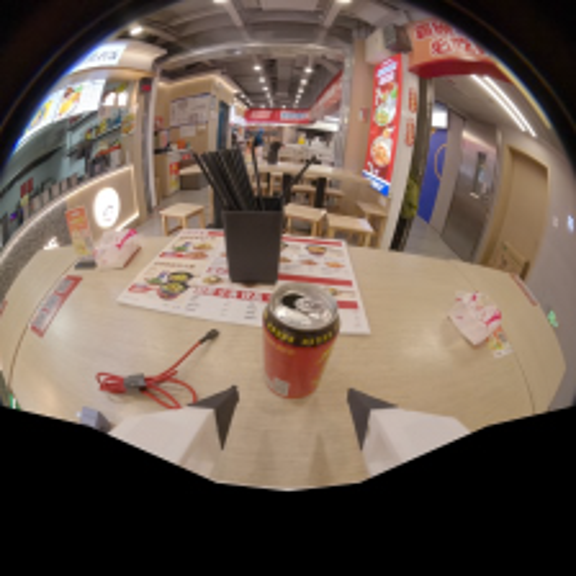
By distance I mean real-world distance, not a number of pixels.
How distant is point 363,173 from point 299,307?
261.7cm

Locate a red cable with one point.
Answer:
[158, 376]

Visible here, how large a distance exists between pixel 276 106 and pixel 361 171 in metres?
5.587

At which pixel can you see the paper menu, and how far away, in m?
(194,286), 0.356 m

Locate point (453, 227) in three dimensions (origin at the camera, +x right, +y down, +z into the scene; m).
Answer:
(2.477, -0.929, 2.580)

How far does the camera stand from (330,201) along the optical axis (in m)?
2.563

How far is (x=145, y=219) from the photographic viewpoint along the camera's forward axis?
2525 mm

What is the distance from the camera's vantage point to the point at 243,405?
0.211 m

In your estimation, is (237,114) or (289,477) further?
(237,114)

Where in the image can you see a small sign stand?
(83, 230)

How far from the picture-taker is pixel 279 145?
65.02 inches

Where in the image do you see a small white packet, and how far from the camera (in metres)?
[474, 317], 0.289 metres

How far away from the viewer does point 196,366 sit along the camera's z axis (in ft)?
0.791

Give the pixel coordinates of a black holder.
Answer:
(253, 245)

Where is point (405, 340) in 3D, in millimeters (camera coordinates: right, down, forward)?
(173, 76, 295)

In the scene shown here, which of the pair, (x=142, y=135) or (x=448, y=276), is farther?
(x=142, y=135)

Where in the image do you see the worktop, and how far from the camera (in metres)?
[412,366], 0.259 metres

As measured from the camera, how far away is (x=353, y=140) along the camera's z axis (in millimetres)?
2099

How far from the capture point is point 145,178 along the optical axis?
2514 mm

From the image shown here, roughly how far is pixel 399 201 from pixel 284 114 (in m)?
6.319

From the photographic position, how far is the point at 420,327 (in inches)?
12.48

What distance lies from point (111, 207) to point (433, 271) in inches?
108.77

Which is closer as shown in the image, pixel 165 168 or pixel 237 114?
pixel 165 168
